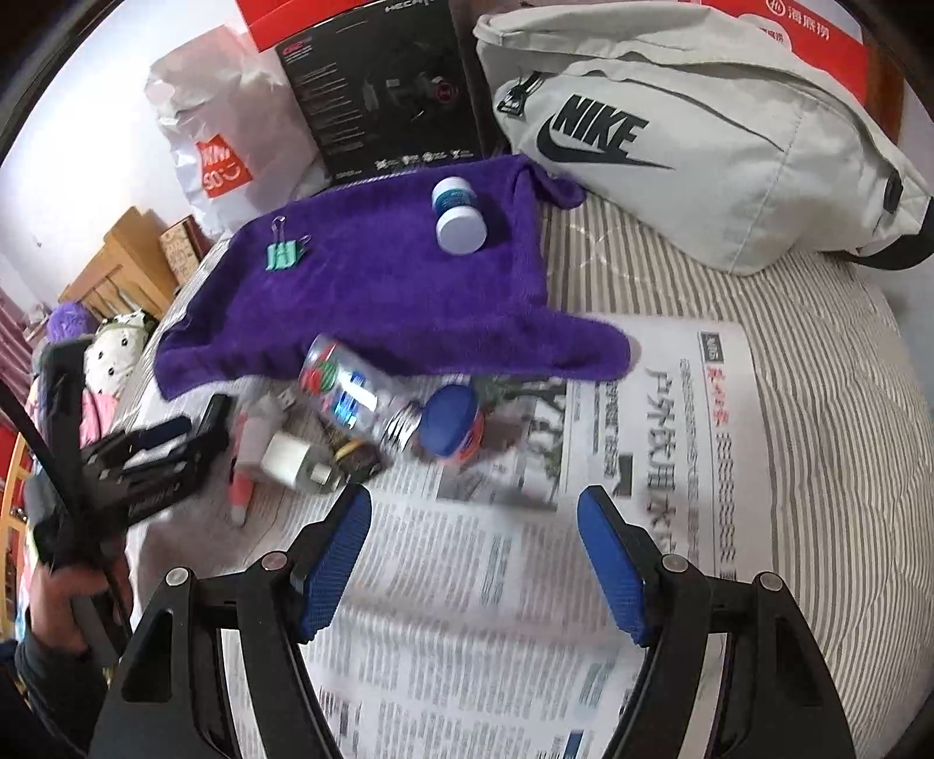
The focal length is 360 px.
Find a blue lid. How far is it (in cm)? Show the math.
Pixel: (449, 414)
Edges: (429, 453), (463, 385)
Span in the image = √((463 − 429)² + (453 − 385)²) = 76 px
Physical span ≈ 3.5 cm
Depth = focal length × physical span / span in the image = 360 × 3.5 / 76 = 16.6 cm
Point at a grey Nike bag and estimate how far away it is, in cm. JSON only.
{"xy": [598, 111], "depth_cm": 20.1}
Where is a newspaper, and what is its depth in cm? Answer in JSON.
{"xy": [471, 636], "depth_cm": 13.1}
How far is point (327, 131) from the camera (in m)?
0.33
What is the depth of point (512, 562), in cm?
15.1
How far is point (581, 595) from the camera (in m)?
0.14
